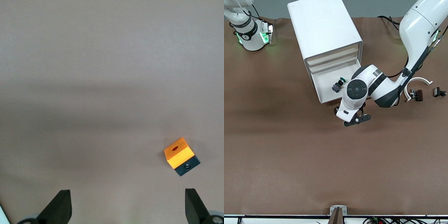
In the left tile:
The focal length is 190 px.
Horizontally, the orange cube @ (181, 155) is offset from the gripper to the right.
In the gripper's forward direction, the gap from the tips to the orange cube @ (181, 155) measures 0.361 meters.
